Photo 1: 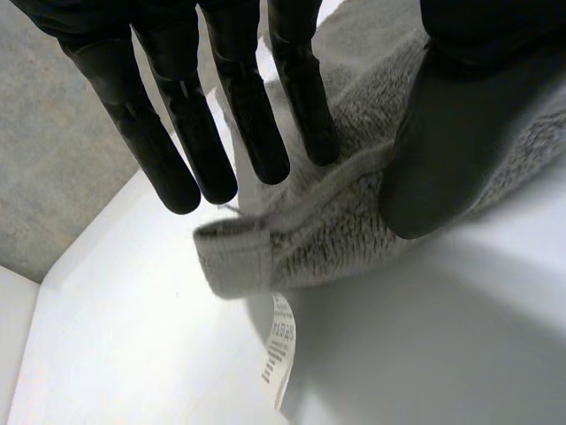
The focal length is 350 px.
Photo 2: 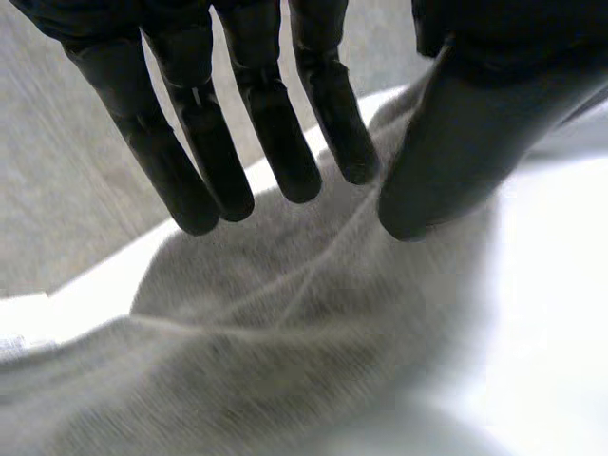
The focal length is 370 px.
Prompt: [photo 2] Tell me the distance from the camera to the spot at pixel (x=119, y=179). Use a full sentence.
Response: The distance between the lens and the spot at pixel (x=119, y=179) is 643 mm.

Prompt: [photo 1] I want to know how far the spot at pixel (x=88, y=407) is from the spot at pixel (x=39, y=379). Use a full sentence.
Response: The direct distance between the spot at pixel (x=88, y=407) and the spot at pixel (x=39, y=379) works out to 139 mm.

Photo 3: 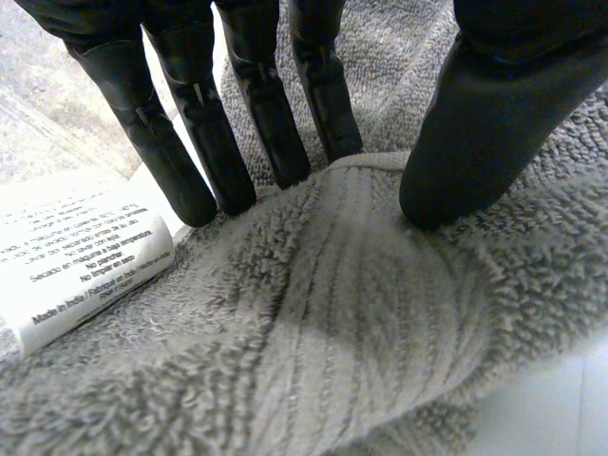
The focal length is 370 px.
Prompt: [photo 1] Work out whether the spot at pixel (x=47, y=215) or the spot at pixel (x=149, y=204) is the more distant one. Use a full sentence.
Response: Looking at the spot at pixel (x=47, y=215) and the spot at pixel (x=149, y=204), the one further back is the spot at pixel (x=47, y=215).

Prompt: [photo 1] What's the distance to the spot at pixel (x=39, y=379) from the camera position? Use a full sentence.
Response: Seen from the camera, the spot at pixel (x=39, y=379) lies at a depth of 363 mm.

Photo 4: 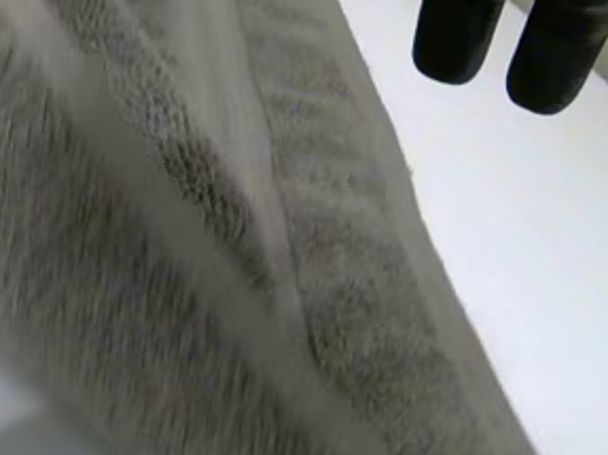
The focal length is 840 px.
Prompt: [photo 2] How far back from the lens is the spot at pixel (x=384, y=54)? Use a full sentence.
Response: The distance from the camera to the spot at pixel (x=384, y=54) is 1011 mm.

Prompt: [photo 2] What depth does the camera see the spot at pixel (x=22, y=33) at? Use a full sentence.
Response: The camera sees the spot at pixel (x=22, y=33) at a depth of 542 mm.

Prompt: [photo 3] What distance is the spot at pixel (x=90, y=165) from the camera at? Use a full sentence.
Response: Seen from the camera, the spot at pixel (x=90, y=165) lies at a depth of 509 mm.

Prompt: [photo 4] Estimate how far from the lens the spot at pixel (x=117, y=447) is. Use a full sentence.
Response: The image puts the spot at pixel (x=117, y=447) at a depth of 187 mm.

